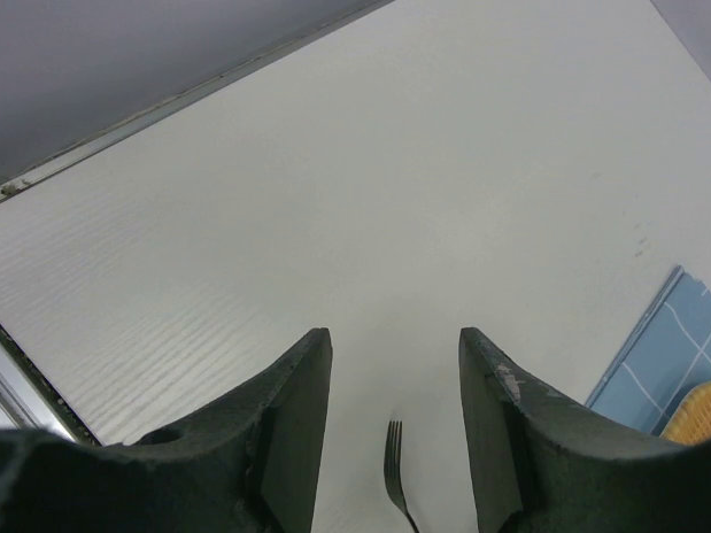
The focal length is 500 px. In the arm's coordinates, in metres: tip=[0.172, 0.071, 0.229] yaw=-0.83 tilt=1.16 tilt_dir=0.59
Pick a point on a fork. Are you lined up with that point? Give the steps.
Fork: pixel (394, 433)
Where the gripper would land if lowered vertically: (295, 378)
Gap right in the picture ~ 0.074 m
Gap up in the picture ~ -0.039 m
Picture right, in the arm's axes = (cos(yaw), sin(yaw)) = (cos(-0.83), sin(-0.83)) = (0.675, -0.738)
Picture up, in the arm's axes = (-sin(yaw), cos(yaw)) = (0.738, 0.675)
Move = gap right * picture right + gap up * picture up = 0.074 * (0.675, -0.738) + (-0.039) * (0.738, 0.675) = (0.021, -0.081) m
New position = tip + move = (0.172, 0.071) + (0.021, -0.081) = (0.193, -0.010) m
Length of the move = sqrt(0.021**2 + (-0.081)**2) = 0.084 m
Lined up (within 0.02 m)? 0.084 >= 0.02, so no
